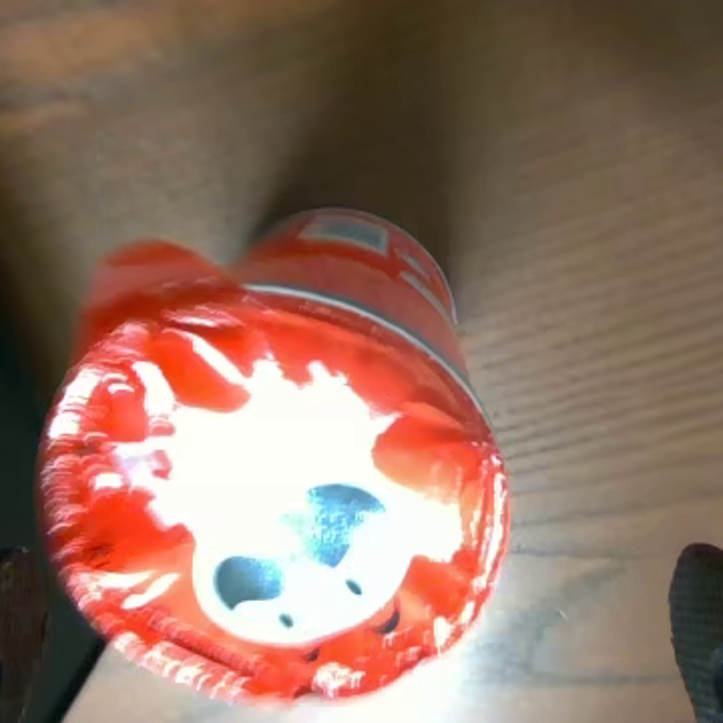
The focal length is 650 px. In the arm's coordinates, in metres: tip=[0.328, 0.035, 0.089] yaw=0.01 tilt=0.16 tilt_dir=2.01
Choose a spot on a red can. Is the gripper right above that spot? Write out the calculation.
Red can: at (276, 511)
Where the gripper would land: (347, 590)
Error right in the picture ≈ -0.010 m
Error up in the picture ≈ 0.013 m
Picture right, in the arm's axes = (cos(yaw), sin(yaw)) = (cos(0.01), sin(0.01)) = (1.000, 0.010)
Picture up, in the arm's axes = (-sin(yaw), cos(yaw)) = (-0.010, 1.000)
Move = error right × picture right + error up × picture up = -0.010 × (1.000, 0.010) + 0.013 × (-0.010, 1.000) = (-0.010, 0.013) m
Goal = tip + move = (0.328, 0.035) + (-0.010, 0.013) = (0.318, 0.048) m
Distance to move = √((-0.010)² + 0.013²) = 0.016 m
Lined up (within 0.02 m)? 0.016 < 0.02, so yes
